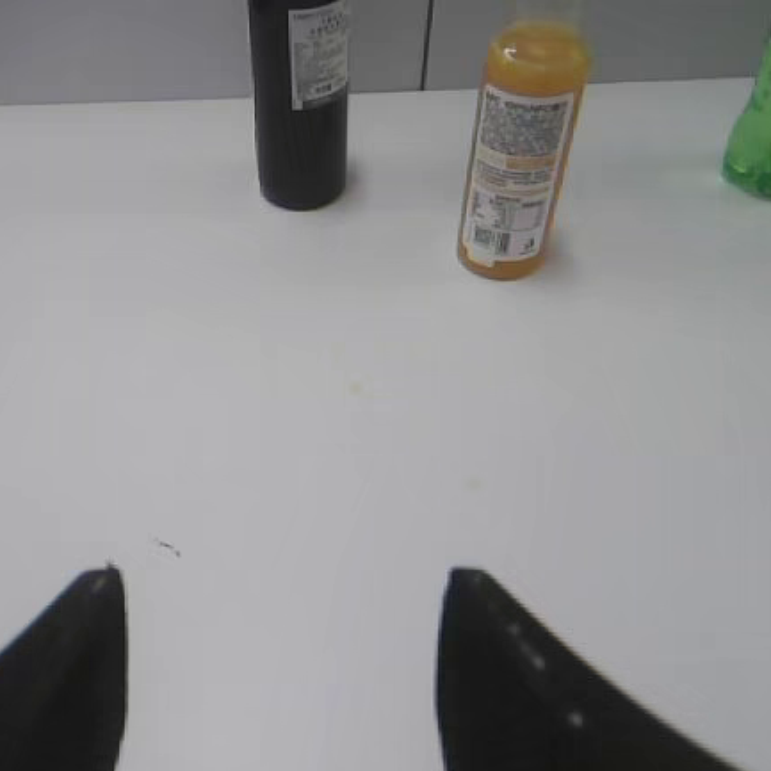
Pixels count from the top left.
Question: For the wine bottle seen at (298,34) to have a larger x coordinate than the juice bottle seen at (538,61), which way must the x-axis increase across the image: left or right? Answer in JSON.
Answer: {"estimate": "left"}

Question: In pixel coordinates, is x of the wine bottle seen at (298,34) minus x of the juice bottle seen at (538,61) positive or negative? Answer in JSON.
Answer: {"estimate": "negative"}

